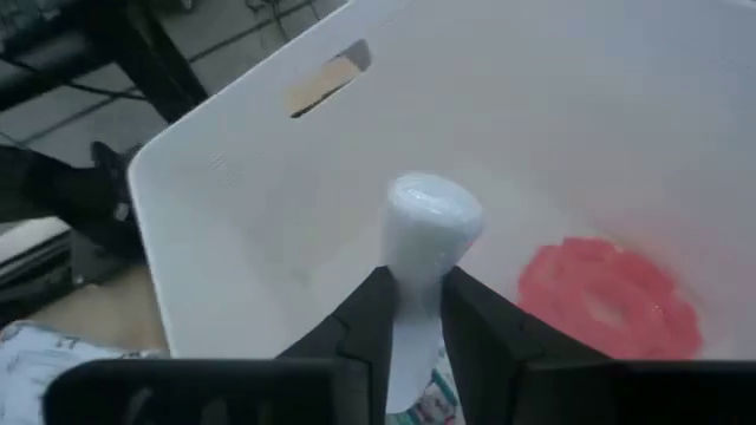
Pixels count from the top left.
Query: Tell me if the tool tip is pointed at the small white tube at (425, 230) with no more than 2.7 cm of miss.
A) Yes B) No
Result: A
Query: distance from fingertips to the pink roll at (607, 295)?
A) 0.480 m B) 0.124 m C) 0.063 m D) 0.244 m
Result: D
